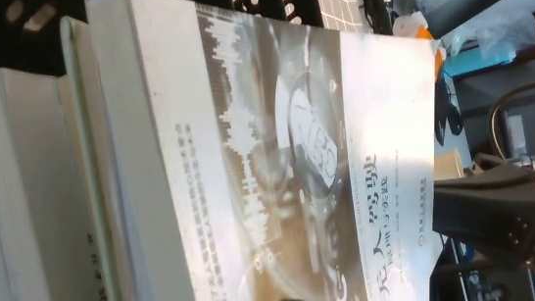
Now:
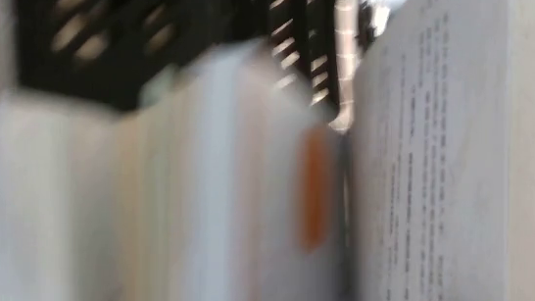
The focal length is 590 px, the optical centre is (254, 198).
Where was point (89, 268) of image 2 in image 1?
[58, 209]
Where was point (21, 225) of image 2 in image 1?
out of view
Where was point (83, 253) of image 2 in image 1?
[49, 194]
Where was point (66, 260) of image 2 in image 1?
[30, 200]
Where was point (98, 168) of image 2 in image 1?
[56, 113]
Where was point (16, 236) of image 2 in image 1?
out of view
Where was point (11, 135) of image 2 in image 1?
out of view
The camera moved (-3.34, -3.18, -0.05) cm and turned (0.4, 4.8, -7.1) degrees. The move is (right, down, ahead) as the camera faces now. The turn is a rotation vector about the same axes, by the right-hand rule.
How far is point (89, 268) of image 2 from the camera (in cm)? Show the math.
In image 1: (58, 209)
Lens distortion: small
Corrected for the turn = (58, 209) rotated by (-0.4, -4.8, 7.1) degrees = (1, 185)
Shift in x = 1 - 89 = -88 px
Pixels from centre = 1 - 254 = -253 px
Depth = (focal length × move right - pixels from centre × move ahead) / shift = (590 × (-3.34) - (-253) × (-0.05)) / (-88) = (-1970.6 - 12.65) / (-88) = -1983.25 / (-88) = 22.5 cm
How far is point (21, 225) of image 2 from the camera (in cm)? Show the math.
In image 1: out of view, so can't triangulate
Depth ≈ 21.4 cm
